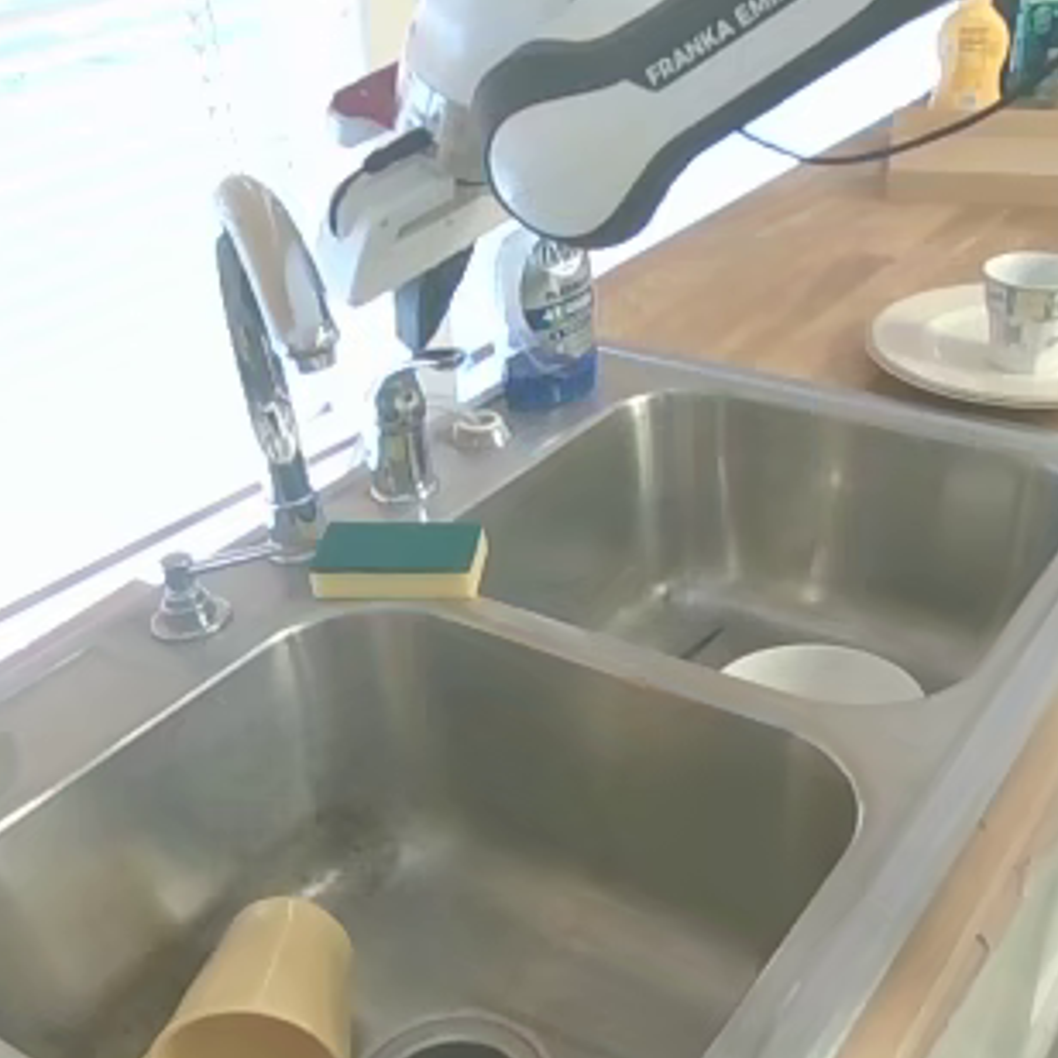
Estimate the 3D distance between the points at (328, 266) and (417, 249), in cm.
5.6
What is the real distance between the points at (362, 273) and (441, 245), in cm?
7.0
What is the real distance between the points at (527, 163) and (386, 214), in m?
0.143
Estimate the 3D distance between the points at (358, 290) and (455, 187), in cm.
8.1
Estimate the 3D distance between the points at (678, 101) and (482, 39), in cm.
15.1
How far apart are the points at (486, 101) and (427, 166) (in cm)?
13.2
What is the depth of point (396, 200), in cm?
73.7
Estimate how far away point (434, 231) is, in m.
0.792
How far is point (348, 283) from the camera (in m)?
0.761
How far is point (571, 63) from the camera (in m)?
0.600
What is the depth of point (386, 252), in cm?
76.4
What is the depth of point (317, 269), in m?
0.770
